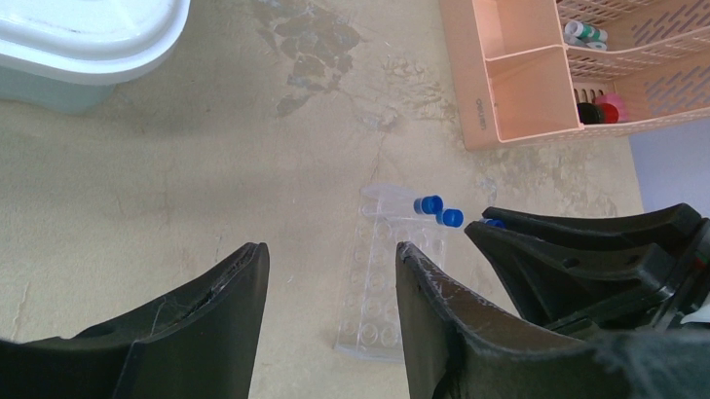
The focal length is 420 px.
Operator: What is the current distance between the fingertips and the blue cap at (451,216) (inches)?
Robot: 6.6 inches.
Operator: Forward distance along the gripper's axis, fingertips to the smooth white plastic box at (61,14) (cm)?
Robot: Still 3.7 centimetres.
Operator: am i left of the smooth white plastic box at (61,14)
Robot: no
